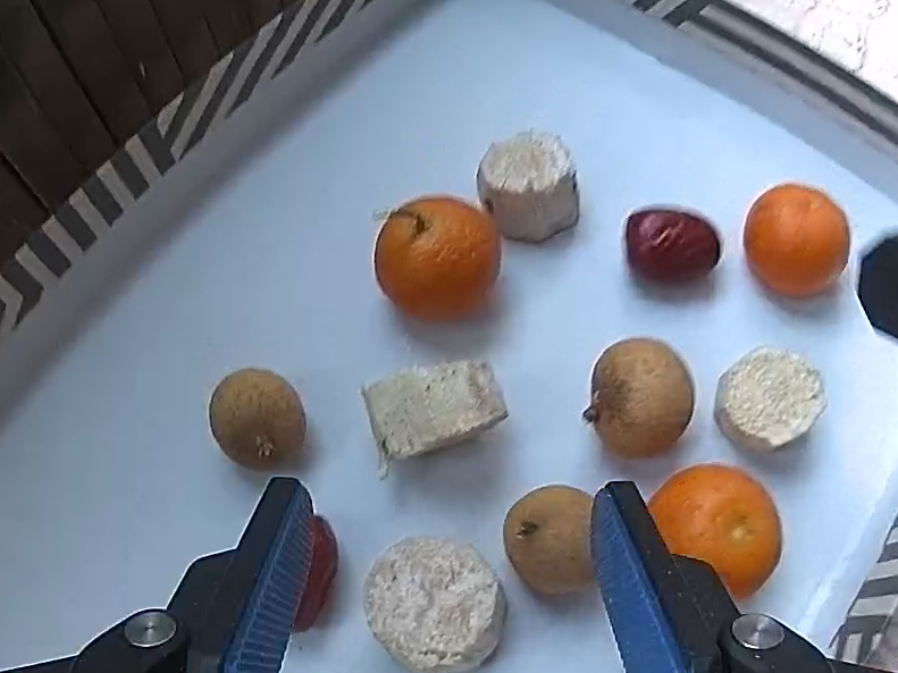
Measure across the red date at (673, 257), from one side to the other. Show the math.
Real size ≈ 2.1 cm
Edges: (673, 208), (673, 284)
Size in pixels = 284 - 208 = 76 px
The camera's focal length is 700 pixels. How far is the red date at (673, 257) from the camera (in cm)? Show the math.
Distance = focal length × real size / size in pixels = 700 × 2.1 / 76 = 19.3 cm
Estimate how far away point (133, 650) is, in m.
0.071
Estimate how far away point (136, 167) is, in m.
0.184
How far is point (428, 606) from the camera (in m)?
0.142
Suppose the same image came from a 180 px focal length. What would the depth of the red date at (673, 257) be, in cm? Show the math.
Distance = focal length × real size / size in pixels = 180 × 2.1 / 76 = 5.0 cm
